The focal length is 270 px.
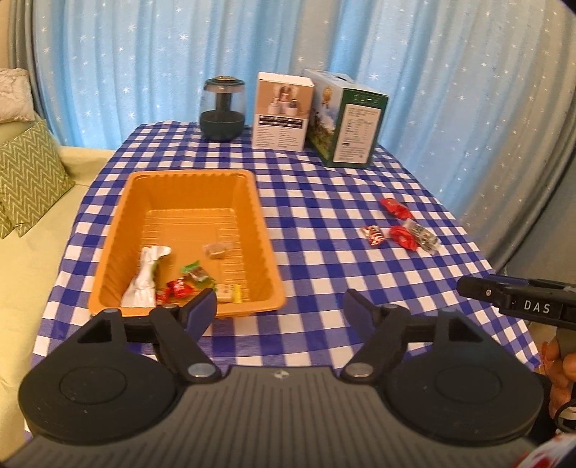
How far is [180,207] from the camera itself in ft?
1.474

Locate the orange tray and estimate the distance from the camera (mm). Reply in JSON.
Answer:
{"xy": [187, 187], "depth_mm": 437}

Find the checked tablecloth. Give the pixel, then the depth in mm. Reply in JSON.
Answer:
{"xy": [324, 202], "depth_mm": 530}

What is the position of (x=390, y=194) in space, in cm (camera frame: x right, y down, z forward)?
(25.6, -7.9, 59.1)

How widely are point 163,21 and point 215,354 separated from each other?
3.380 ft

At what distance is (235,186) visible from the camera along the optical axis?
1.498 feet

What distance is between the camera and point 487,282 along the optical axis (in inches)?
6.83

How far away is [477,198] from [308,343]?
1250 mm

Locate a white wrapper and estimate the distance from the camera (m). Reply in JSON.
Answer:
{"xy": [144, 277], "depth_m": 0.304}

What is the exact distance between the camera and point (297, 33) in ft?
2.175

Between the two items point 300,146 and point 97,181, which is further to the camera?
point 300,146

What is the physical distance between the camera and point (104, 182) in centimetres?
47.5

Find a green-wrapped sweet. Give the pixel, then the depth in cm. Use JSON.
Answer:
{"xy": [196, 272], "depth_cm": 34.3}

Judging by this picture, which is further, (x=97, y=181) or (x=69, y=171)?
(x=69, y=171)

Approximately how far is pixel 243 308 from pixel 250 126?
63.5cm

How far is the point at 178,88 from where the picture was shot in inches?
33.99

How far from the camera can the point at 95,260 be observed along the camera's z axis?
33.7cm

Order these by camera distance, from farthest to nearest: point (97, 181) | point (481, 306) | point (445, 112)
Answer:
point (445, 112) → point (97, 181) → point (481, 306)

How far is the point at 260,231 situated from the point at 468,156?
1027mm

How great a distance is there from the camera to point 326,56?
706 millimetres

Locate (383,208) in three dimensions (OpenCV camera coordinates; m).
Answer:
(0.220, -0.042, 0.551)

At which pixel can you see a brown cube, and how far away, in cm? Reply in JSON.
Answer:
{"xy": [215, 249], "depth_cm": 38.3}
